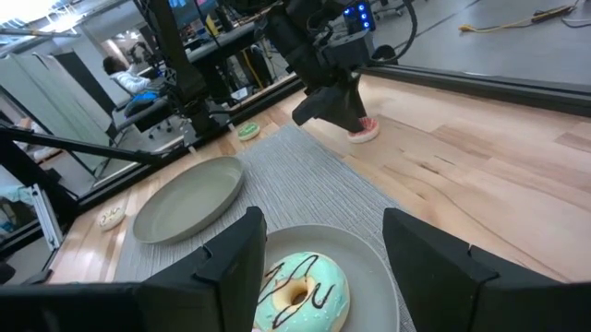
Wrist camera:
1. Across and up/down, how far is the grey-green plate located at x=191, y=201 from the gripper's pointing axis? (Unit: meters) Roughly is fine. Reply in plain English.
You'd move 0.18 m left and 0.17 m down.
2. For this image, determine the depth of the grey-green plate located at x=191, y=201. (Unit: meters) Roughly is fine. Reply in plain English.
It's about 0.49 m away.
